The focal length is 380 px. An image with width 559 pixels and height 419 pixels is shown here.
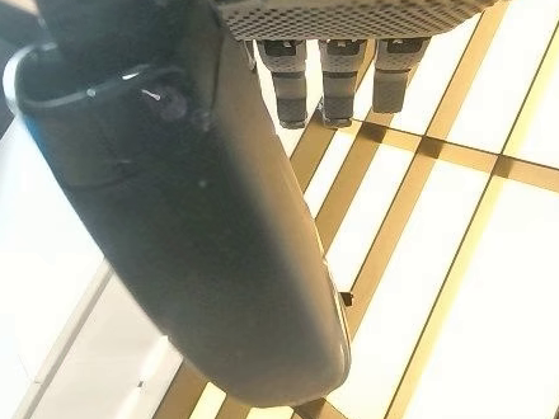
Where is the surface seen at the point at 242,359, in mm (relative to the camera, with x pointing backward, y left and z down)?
(-79, 7, 30)

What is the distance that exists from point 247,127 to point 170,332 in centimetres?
4.3

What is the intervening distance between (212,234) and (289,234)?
14 millimetres

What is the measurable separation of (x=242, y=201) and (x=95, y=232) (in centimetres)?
2.6

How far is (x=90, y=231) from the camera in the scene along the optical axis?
0.07 metres

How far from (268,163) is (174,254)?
0.02 meters

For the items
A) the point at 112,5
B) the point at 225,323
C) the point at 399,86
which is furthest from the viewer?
the point at 399,86

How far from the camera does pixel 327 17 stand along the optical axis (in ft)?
0.25

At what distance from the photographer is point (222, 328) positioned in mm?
75

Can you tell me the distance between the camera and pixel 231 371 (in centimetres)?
8.1

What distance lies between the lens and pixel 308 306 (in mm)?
76

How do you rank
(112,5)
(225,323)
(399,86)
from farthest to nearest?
1. (399,86)
2. (225,323)
3. (112,5)

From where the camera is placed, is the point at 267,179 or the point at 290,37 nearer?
the point at 267,179

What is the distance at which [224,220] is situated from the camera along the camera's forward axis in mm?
62

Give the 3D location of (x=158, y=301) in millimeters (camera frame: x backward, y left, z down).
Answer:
(-72, 22, 16)

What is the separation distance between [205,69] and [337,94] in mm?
116

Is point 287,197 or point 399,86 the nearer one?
point 287,197

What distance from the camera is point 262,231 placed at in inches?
2.56

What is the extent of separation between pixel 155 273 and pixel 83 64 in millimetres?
35

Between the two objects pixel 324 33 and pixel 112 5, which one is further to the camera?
pixel 324 33

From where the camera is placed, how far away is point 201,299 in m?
0.07

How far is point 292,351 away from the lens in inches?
3.09

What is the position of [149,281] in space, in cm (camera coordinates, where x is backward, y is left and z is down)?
(-7.0, 2.3, 1.2)
